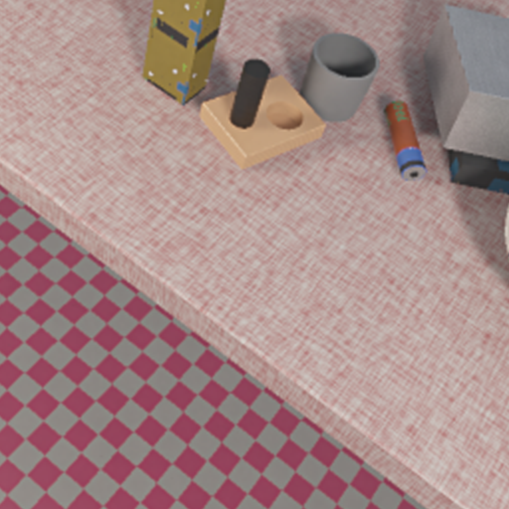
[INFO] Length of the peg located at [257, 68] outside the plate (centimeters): 5
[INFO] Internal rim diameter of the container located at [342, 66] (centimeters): 5
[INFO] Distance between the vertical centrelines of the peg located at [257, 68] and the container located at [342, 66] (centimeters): 9
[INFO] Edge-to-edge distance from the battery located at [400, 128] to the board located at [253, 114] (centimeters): 5
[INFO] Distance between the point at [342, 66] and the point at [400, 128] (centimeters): 7
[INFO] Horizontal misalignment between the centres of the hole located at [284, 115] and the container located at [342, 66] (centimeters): 5
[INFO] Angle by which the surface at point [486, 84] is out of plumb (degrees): 79
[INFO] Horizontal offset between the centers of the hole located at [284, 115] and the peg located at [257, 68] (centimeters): 3
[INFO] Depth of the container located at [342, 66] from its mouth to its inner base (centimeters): 4
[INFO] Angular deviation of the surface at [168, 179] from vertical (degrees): 90
